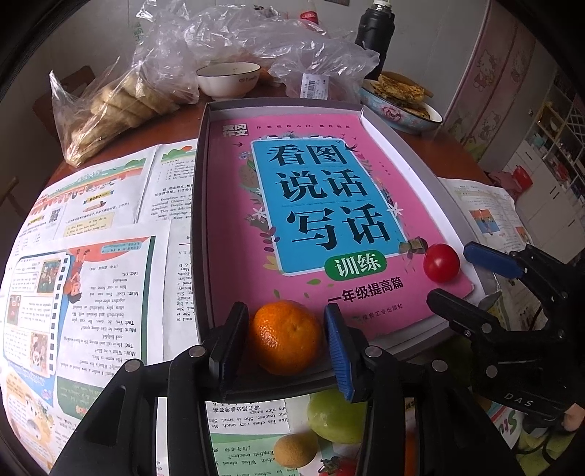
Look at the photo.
From the camera's point of view, is the spot at pixel column 438, row 207 or the spot at pixel column 346, row 157 farther away?
(a) the spot at pixel column 438, row 207 (b) the spot at pixel column 346, row 157

b

If I'm looking through this camera, how far away is the spot at pixel column 438, row 209?
(a) 19.6 cm (b) 9.8 cm

a

Camera distance of the spot at pixel column 264, row 164?
(a) 21.2 cm (b) 10.6 cm (c) 5.3 cm (d) 2.7 cm

a

How far apart are the spot at pixel column 479, row 199 and the spot at pixel column 264, row 164 in real space, point to point?
(a) 141.7 cm (b) 54.7 cm (c) 34.0 cm (d) 88.0 cm

c

Find the depth of the spot at pixel column 479, row 199.
(a) 50.5 cm (b) 26.3 cm

b

